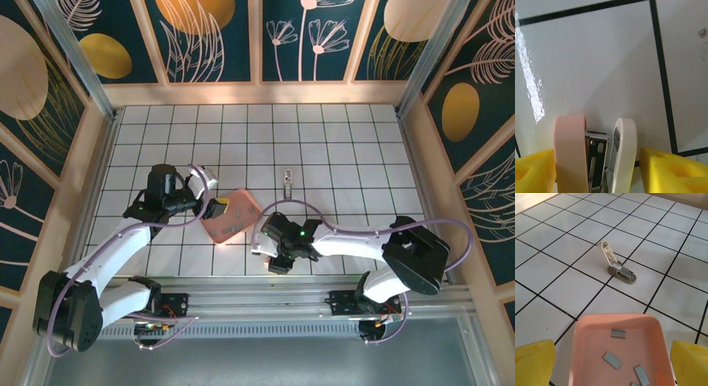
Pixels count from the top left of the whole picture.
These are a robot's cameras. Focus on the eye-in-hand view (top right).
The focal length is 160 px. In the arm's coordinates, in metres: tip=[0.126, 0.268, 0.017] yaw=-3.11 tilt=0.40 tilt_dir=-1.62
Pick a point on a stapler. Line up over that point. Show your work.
Stapler: at (571, 153)
Going straight down, the gripper lands at: (597, 156)
Gap right in the picture ~ -0.013 m
Gap up in the picture ~ 0.012 m
Picture right, in the arm's axes = (cos(yaw), sin(yaw)) = (cos(-3.11), sin(-3.11)) = (-1.000, -0.032)
Picture up, in the arm's axes = (-sin(yaw), cos(yaw)) = (0.032, -1.000)
Move = gap right * picture right + gap up * picture up = -0.013 * (-1.000, -0.032) + 0.012 * (0.032, -1.000) = (0.013, -0.012) m
Target = tip + move = (0.126, 0.268) + (0.013, -0.012) = (0.139, 0.256) m
Length of the move = sqrt(0.013**2 + (-0.012)**2) = 0.018 m
Lined up before the move (within 0.02 m)? 0.018 < 0.02, so yes
